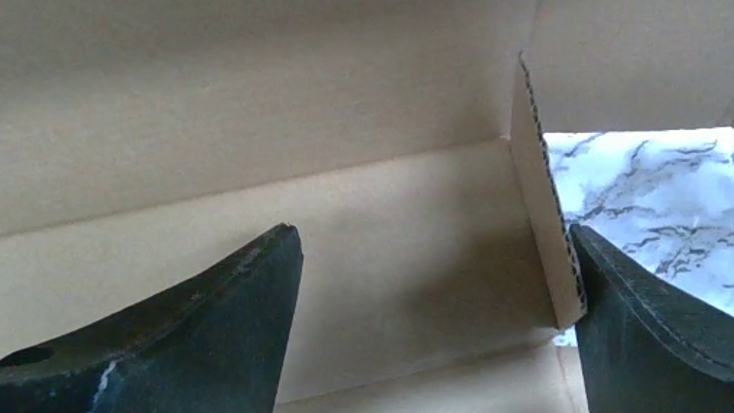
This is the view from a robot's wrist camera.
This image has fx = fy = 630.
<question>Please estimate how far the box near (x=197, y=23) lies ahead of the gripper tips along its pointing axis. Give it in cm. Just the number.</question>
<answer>1.3</answer>
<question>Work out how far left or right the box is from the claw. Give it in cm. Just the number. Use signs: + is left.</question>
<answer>+4.2</answer>
